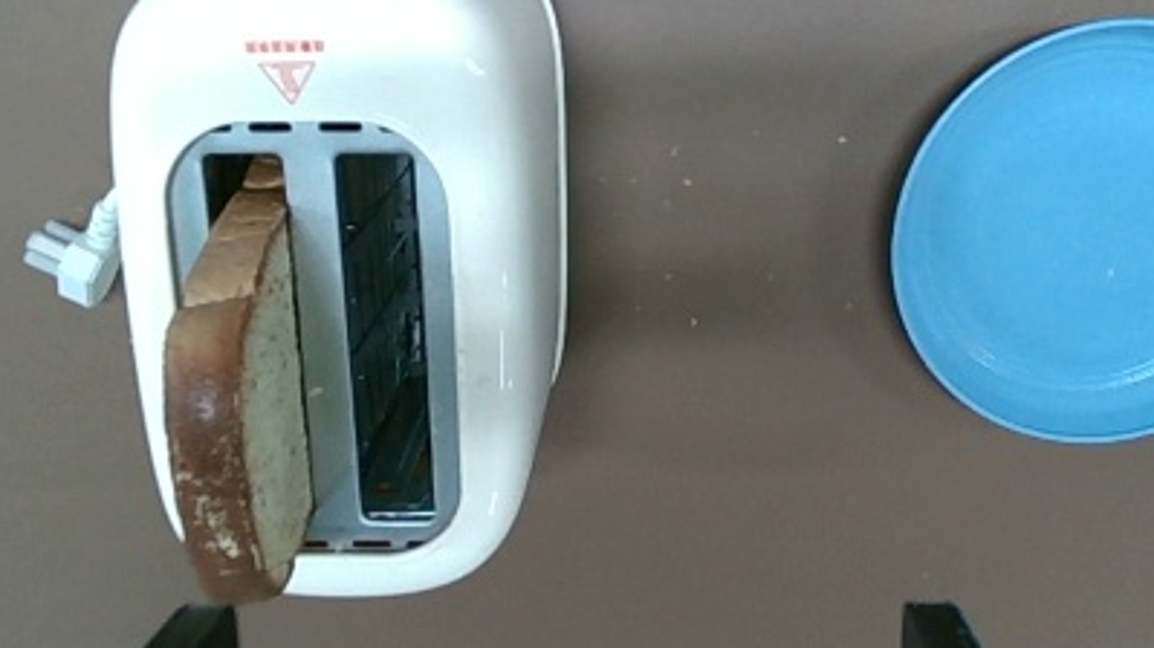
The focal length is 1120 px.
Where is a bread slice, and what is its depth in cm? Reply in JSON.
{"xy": [235, 351], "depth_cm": 30.0}
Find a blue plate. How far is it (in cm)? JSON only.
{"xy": [1114, 206], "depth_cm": 51.6}
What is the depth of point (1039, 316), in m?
0.529
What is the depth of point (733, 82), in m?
0.506
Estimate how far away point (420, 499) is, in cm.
39.2
